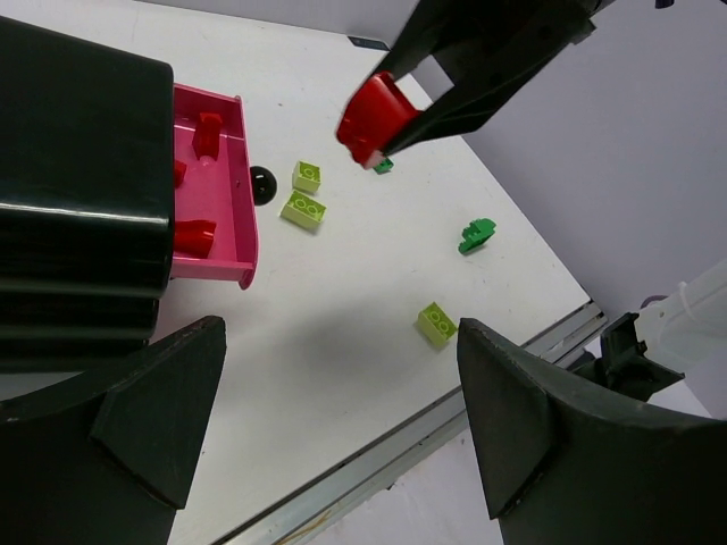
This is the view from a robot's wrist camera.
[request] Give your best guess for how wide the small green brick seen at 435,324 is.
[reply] 1.8 inches
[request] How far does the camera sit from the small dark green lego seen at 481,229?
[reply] 27.0 inches
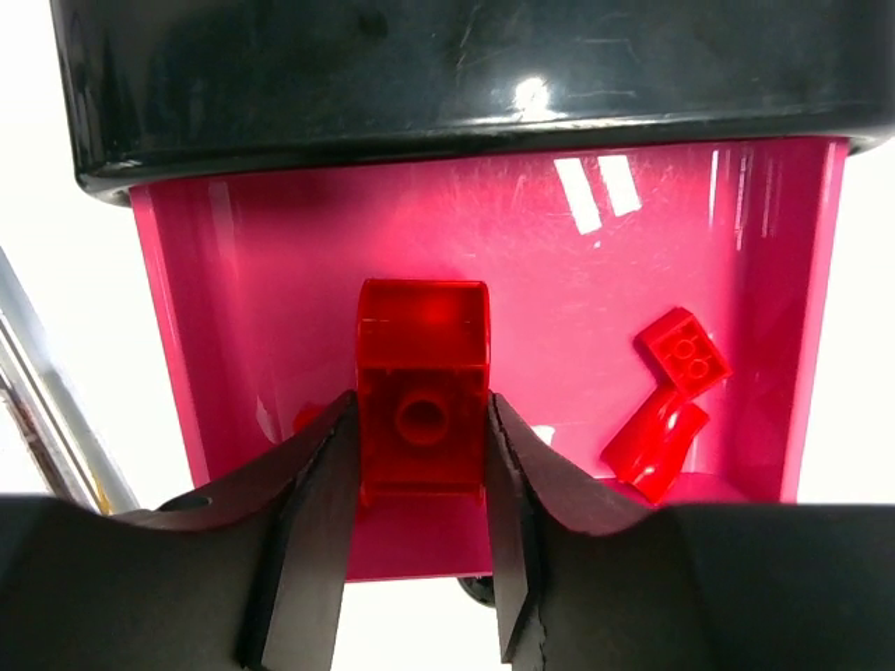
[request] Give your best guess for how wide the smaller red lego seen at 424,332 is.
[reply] 1.2 inches
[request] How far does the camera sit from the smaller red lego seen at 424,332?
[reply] 5.2 inches
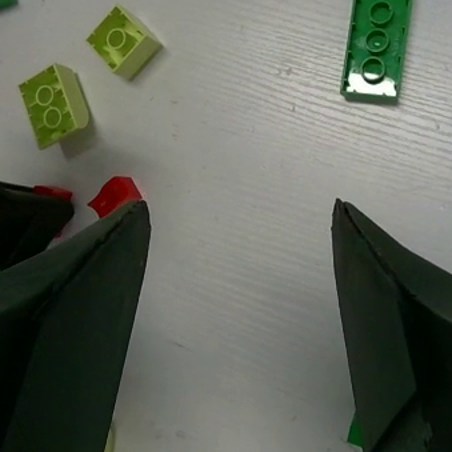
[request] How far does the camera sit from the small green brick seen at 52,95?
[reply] 13.2 inches
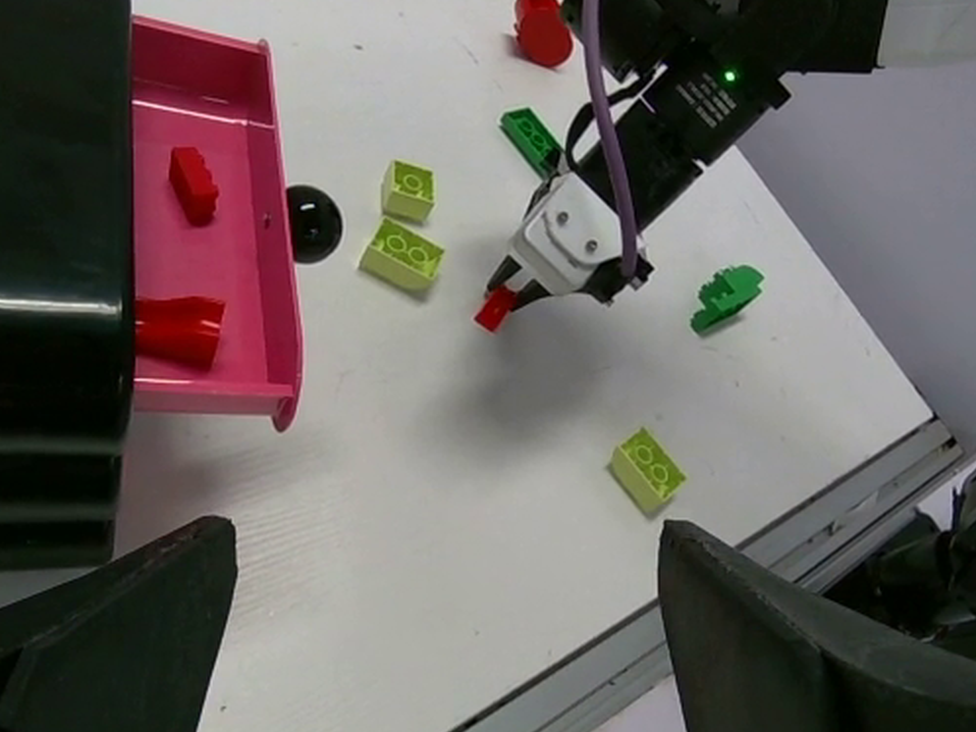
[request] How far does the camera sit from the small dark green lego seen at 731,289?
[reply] 24.8 inches
